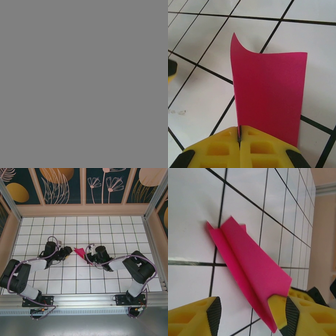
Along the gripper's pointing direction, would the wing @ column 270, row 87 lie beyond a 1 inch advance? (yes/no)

Yes

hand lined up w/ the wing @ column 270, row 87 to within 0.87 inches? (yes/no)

No

